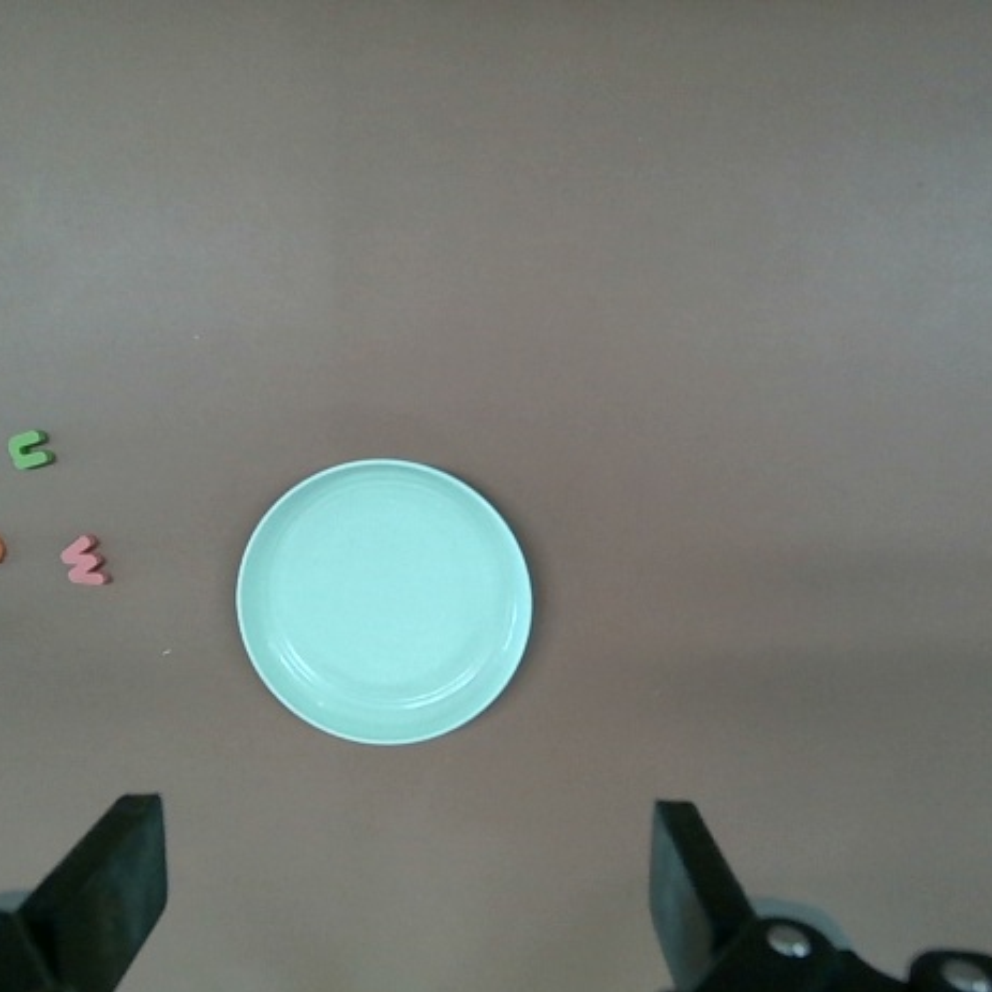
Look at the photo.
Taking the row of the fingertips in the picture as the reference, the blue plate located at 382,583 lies above it.
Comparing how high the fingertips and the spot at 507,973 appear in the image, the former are higher.
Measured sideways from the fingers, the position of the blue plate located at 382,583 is 4.6 centimeters left.
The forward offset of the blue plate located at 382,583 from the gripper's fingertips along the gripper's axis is 41.1 centimeters.
